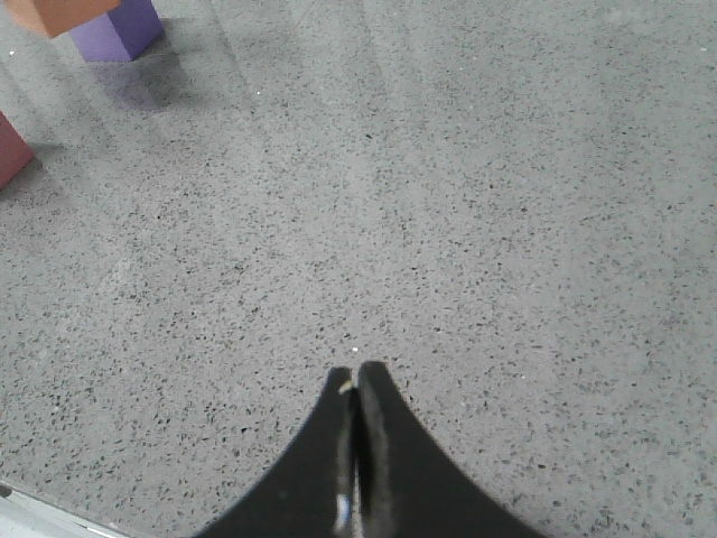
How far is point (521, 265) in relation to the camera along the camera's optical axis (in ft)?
0.952

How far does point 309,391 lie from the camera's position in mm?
265

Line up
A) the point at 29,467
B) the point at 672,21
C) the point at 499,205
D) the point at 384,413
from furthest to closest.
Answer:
the point at 672,21 > the point at 499,205 > the point at 29,467 > the point at 384,413

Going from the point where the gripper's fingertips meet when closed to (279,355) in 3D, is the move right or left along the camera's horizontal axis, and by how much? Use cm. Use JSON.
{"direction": "left", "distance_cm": 4.1}

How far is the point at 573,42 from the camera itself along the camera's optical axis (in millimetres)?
416

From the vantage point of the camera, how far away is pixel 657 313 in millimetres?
258

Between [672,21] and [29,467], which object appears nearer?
[29,467]

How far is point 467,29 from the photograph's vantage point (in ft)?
1.500

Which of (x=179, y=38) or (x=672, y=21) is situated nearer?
(x=672, y=21)

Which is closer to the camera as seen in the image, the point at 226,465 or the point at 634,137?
the point at 226,465

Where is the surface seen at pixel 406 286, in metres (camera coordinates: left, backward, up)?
(-0.028, -0.295, -0.016)

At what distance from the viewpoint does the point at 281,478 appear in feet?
0.242

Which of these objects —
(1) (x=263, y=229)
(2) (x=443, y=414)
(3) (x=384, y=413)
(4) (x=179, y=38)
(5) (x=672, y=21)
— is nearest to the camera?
(3) (x=384, y=413)

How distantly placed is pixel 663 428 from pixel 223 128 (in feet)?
1.144

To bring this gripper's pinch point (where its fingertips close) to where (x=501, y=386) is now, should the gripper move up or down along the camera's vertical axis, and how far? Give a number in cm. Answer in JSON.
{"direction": "down", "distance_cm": 2.6}

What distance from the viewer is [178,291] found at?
0.324 meters

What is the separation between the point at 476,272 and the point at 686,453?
120 mm

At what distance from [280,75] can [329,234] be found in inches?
7.83

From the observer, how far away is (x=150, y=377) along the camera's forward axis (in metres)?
0.288

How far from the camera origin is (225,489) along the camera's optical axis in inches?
9.52

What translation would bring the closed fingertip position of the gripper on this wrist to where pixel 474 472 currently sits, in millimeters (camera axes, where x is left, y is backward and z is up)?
(-46, -111, -57)

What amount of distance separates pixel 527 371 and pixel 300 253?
0.470 feet

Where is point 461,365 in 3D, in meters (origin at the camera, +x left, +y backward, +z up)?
(-0.050, -0.259, -0.051)

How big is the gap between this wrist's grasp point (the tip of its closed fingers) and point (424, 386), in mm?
145

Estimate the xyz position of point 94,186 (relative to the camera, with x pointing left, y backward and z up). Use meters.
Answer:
(0.192, -0.409, 0.051)

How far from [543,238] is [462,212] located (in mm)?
49
